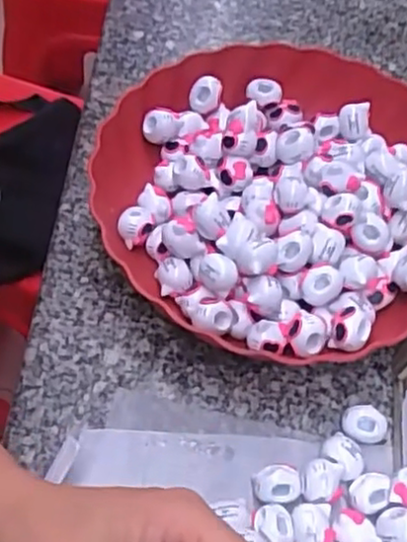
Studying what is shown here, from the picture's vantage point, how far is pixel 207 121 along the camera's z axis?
1.691ft

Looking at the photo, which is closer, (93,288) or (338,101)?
(93,288)

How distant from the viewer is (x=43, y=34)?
1228mm

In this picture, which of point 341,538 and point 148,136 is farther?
point 148,136

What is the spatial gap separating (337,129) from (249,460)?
10.36 inches

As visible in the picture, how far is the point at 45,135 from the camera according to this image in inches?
32.49

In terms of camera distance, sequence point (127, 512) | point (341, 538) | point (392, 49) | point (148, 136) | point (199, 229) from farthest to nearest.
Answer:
point (392, 49) > point (148, 136) > point (199, 229) > point (341, 538) > point (127, 512)

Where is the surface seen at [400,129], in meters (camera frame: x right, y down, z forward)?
(0.143, -0.102, 0.513)

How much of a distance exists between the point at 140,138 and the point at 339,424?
241 millimetres

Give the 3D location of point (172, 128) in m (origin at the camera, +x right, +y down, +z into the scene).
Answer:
(-0.022, -0.099, 0.490)

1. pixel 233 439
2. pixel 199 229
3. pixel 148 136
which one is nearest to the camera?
pixel 233 439

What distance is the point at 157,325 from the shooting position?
0.437 metres

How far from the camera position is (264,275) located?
1.354 ft

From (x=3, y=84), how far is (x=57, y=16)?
10.82 inches

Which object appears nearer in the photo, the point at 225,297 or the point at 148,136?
the point at 225,297

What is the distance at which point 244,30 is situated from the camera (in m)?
0.622

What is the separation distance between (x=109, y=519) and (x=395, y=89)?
1.314 feet

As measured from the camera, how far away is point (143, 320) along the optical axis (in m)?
0.439

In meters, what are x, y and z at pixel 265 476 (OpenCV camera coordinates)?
(0.033, 0.111, 0.367)

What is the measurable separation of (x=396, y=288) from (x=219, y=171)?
141mm

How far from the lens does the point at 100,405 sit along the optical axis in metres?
0.405

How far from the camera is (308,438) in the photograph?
1.319 ft

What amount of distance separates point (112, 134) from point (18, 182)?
337 millimetres
